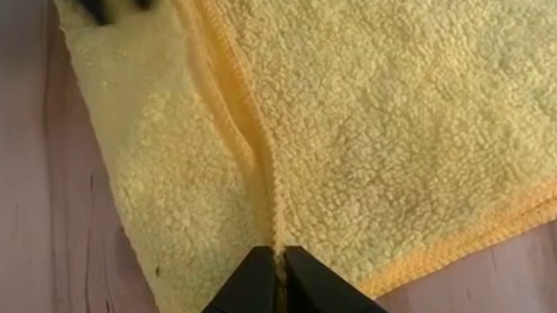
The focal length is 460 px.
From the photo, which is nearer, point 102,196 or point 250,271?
point 250,271

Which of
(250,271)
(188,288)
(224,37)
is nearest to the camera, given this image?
(250,271)

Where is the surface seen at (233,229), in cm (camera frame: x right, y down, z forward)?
(-1.2, 2.0, 12.3)

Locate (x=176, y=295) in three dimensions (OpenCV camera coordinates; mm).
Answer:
(-27, 37, 117)

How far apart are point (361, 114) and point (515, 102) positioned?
1.76 inches

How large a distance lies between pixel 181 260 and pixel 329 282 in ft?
0.166

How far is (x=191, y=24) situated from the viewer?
146 millimetres

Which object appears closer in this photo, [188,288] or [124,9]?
[188,288]

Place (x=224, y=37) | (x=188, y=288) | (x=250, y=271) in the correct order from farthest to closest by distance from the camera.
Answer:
(x=224, y=37)
(x=188, y=288)
(x=250, y=271)

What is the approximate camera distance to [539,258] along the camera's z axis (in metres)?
0.127

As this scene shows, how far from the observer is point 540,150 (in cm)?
13.4

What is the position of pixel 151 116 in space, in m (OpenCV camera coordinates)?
(-0.038, -0.012, 0.134)

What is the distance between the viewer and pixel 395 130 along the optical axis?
13.5cm

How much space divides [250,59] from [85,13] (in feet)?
0.184

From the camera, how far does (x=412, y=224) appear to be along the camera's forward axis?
4.93 inches

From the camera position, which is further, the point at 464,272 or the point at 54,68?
the point at 54,68

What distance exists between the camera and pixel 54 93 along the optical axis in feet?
0.489

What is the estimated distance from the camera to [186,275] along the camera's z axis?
0.388 feet

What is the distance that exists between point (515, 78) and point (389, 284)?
7.3cm

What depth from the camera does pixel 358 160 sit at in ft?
0.432

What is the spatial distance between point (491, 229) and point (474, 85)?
43mm

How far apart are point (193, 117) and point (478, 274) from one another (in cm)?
9.0

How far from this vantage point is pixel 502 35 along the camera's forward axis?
0.486 ft
